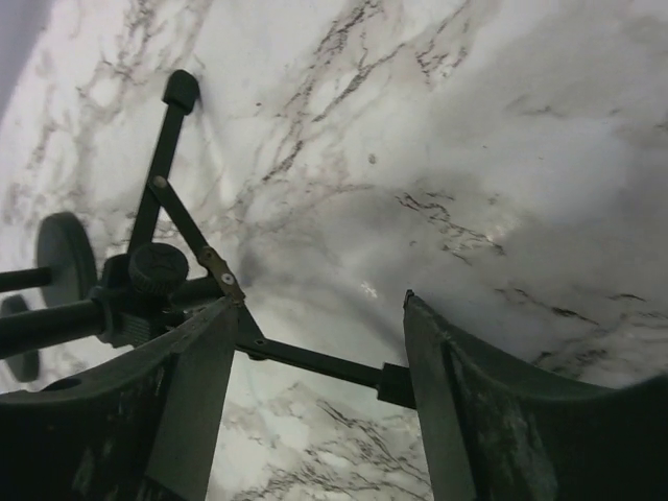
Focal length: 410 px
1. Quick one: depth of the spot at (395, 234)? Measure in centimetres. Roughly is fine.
It's about 15 centimetres away.
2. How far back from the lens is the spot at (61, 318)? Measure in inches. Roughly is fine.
I'd estimate 6 inches.
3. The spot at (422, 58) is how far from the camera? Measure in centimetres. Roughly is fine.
Somewhere near 14 centimetres.
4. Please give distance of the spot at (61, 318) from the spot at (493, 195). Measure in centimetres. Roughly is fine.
Just about 15 centimetres.
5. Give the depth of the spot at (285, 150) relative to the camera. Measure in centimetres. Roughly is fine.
It's roughly 18 centimetres from the lens.
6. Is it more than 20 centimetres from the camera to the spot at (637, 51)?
no
